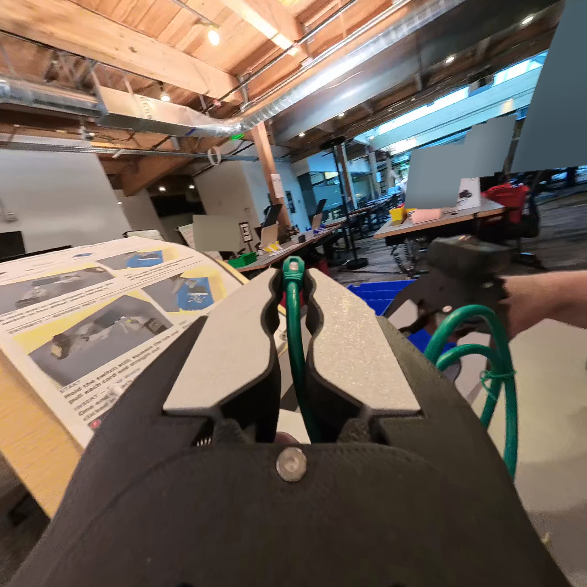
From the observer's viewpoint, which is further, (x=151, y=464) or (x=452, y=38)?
(x=452, y=38)

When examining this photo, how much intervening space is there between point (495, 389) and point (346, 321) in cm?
13.6

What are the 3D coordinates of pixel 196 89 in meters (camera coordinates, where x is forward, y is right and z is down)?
(3.375, -1.335, -2.797)

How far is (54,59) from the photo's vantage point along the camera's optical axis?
2.71m

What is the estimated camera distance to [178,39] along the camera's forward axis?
3.01m

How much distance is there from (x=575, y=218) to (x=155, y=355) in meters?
4.94

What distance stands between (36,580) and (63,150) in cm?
514.7

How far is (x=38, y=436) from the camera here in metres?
0.21

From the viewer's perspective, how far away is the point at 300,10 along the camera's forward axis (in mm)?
3119

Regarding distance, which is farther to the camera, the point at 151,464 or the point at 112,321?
the point at 112,321

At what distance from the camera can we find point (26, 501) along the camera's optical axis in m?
1.40

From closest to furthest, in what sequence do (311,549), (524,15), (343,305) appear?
(311,549), (343,305), (524,15)

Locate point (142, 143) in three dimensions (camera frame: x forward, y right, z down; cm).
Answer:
(462.1, -283.7, -282.0)

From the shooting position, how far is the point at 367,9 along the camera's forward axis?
10.160ft

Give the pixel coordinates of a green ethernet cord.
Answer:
(293, 320)

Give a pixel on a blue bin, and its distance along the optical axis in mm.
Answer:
(378,293), 701 mm

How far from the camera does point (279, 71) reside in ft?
12.47

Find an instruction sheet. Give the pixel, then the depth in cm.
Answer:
(95, 311), 30.5 cm

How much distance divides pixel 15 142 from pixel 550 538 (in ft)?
16.79

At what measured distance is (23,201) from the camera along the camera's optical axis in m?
3.22
